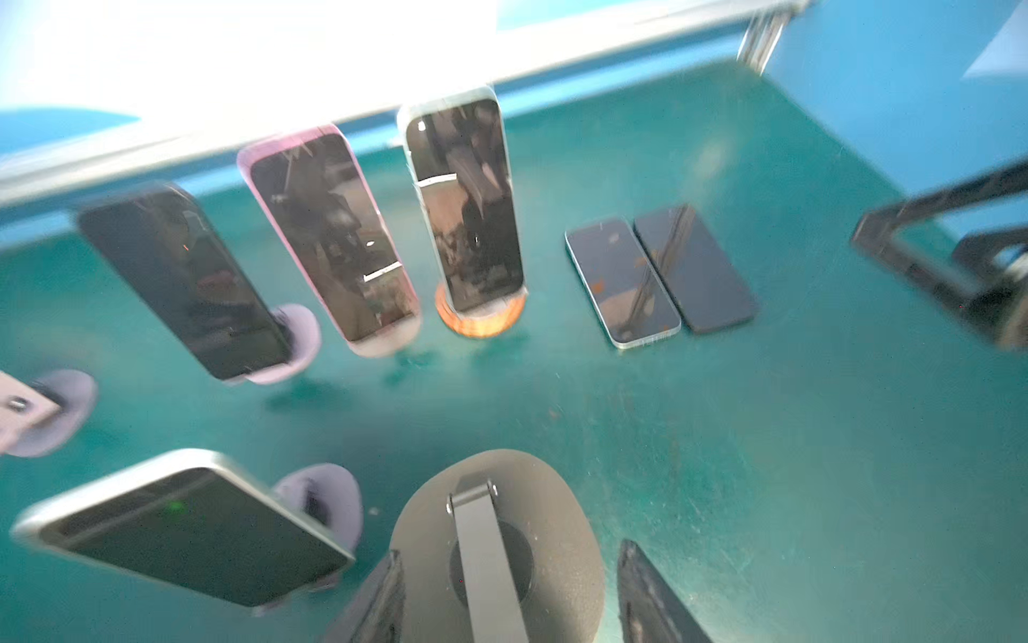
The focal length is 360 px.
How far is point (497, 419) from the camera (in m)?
0.315
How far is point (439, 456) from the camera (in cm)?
30.4
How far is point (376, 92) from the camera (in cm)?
42.2
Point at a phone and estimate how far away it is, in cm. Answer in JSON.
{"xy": [633, 304], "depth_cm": 35.2}
